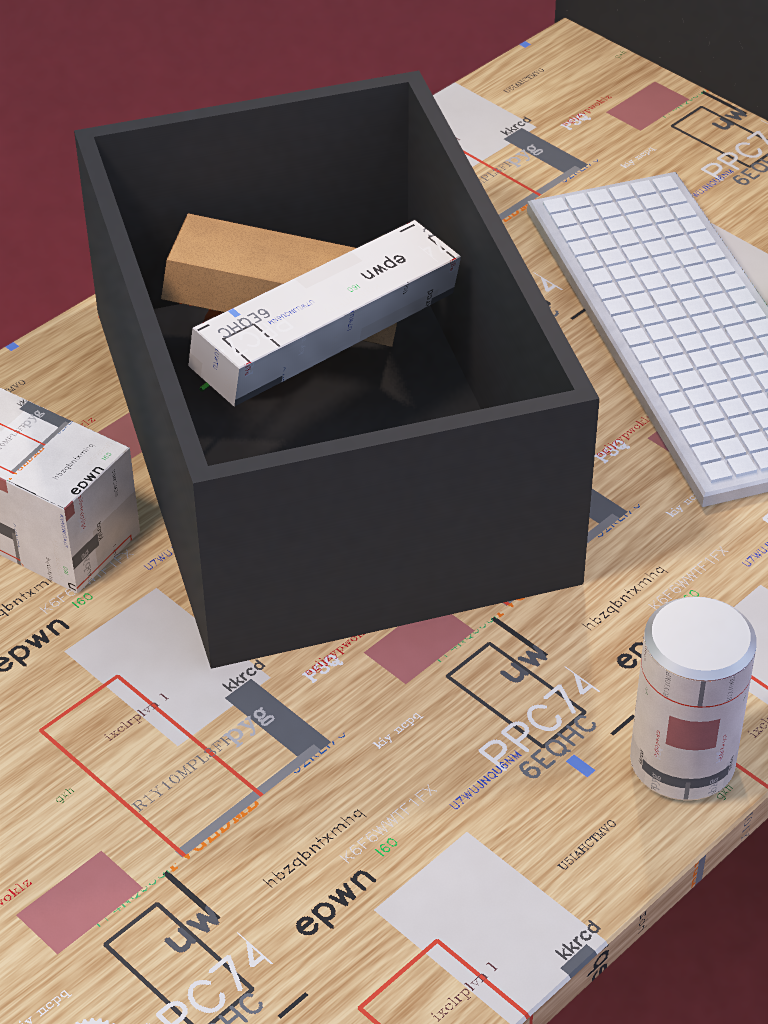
What is the distance between the camera and the can at (691,697)?
1.26 meters

I want to know how far point (690,489) is from the camera.
1.53 meters

closest to cam between point (406,477) and point (380,118)?
point (406,477)

Find the depth of the box at (322,312).
1.45 meters

What is the direct line distance between the can at (691,697) and the keyboard at (672,322)?
0.45 meters

Is the gap between the camera and the keyboard at (672,322) smaller than 0.9 meters? (yes/no)
no

How much distance lies between point (381,106) and the box at (322,312), point to point?
0.23 meters

